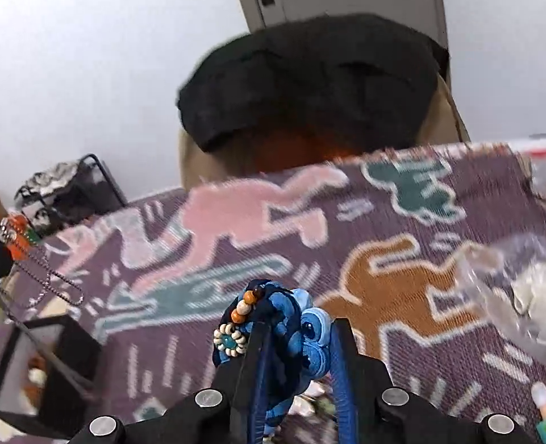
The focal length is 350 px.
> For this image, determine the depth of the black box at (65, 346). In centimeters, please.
The camera is 28.0 cm from the black box at (65, 346).
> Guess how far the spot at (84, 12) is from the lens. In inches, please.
Estimated at 50.5 in.
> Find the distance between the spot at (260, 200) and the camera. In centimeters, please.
I'd say 42.7 cm.
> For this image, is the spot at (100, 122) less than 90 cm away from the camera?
No
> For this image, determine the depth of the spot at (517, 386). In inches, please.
About 7.3 in.
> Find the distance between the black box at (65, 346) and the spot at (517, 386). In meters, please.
That's roughly 0.388 m.
